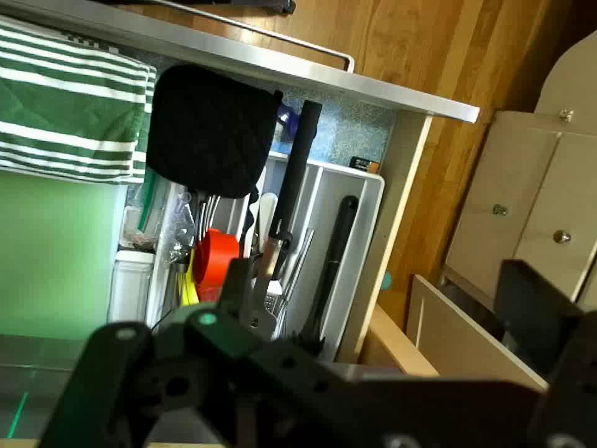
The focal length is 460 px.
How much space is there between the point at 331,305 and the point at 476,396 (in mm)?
735

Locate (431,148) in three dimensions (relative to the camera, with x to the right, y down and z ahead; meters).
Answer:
(0.362, -0.207, 1.260)

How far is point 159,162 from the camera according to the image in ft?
2.094

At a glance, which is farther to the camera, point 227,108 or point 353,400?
point 227,108

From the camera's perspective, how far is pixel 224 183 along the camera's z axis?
66.3cm

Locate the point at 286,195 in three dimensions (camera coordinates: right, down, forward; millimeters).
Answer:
(-20, -45, 725)

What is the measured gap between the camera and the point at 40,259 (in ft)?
2.170

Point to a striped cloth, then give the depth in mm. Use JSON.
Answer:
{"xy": [15, 99], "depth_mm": 540}

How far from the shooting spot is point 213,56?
0.550 meters

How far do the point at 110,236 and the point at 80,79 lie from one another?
23.2cm

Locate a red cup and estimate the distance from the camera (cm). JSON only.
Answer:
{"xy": [218, 254], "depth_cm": 68.9}

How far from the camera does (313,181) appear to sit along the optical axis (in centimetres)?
75.9

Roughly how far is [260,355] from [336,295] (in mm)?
733

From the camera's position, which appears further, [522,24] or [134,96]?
[522,24]

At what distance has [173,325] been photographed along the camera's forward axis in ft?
0.392

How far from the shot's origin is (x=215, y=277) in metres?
0.695

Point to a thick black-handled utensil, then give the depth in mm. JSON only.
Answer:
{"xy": [298, 164], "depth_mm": 723}

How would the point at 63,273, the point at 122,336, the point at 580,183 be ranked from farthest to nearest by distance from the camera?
the point at 580,183 → the point at 63,273 → the point at 122,336

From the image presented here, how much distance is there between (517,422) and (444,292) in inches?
52.33

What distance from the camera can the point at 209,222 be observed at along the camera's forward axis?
72.1cm
